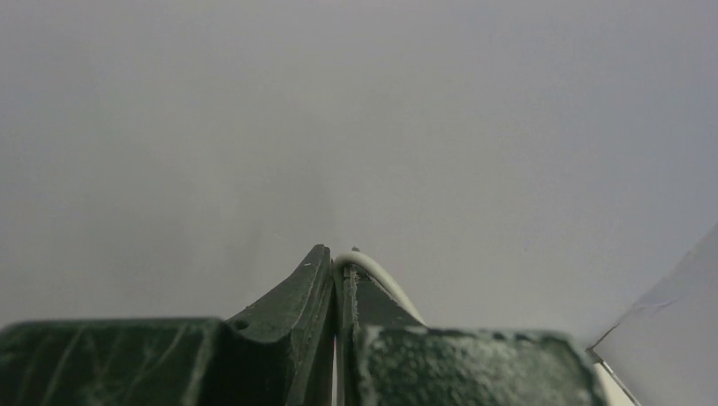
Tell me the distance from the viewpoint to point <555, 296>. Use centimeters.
50.8 cm

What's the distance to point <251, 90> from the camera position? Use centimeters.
22.0 cm

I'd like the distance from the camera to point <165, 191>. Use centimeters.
24.4 cm

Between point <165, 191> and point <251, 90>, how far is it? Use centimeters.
8.8 cm

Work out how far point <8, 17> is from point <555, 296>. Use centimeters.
57.7 cm

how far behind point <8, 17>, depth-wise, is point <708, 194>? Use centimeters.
28.5 cm

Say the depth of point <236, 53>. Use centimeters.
20.6 cm

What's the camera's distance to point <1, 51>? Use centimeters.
17.5 cm

